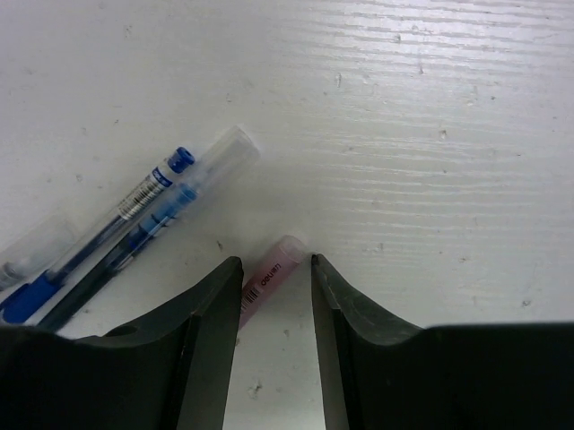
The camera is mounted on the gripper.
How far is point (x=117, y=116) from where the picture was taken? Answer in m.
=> 0.139
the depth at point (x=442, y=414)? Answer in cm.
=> 3.0
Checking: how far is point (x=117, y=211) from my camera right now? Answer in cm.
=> 14.7
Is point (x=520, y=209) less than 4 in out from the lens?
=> no
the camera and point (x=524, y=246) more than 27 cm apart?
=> no
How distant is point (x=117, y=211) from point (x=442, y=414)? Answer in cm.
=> 14.6
